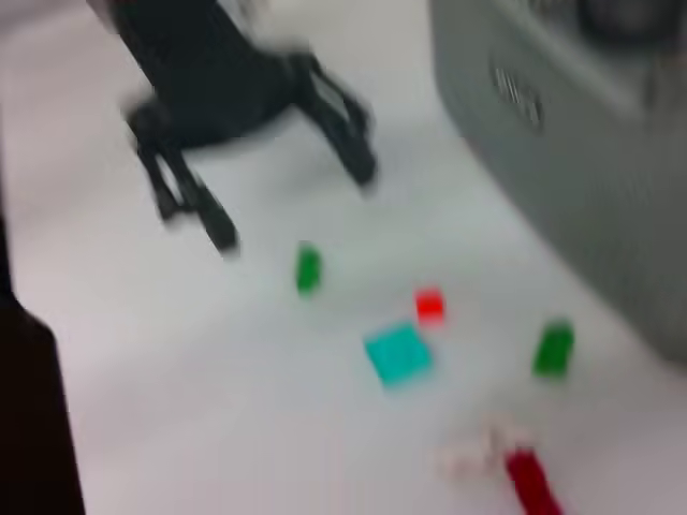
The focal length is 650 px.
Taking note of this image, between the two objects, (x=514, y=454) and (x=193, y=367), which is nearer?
(x=514, y=454)

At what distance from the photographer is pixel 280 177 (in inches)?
21.26

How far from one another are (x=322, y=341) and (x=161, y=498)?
0.437ft

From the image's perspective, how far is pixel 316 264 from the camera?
0.473m

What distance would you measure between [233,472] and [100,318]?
169 mm

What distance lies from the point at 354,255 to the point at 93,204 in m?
0.241

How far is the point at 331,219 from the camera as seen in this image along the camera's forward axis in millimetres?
500

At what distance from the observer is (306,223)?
1.643 ft

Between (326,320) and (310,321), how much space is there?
0.011 metres

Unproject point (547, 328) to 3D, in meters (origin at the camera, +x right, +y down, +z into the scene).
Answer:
(0.124, 0.043, 0.411)

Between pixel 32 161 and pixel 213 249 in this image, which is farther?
pixel 32 161

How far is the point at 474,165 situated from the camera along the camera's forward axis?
510 mm

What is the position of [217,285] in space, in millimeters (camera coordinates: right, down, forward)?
(-97, 19, 476)

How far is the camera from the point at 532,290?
429mm

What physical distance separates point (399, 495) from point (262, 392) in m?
0.109

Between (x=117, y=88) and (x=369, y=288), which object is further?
(x=117, y=88)

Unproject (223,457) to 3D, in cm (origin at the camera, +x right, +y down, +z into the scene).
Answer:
(-7.5, 11.7, 38.7)

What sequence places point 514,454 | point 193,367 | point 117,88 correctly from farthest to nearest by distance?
point 117,88 → point 193,367 → point 514,454

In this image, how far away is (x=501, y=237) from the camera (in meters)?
0.461

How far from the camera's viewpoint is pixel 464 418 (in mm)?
378

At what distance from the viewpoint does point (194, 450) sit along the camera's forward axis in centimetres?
39.3

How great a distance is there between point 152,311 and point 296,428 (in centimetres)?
15.0

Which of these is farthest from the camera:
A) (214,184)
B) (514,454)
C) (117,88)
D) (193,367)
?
(117,88)
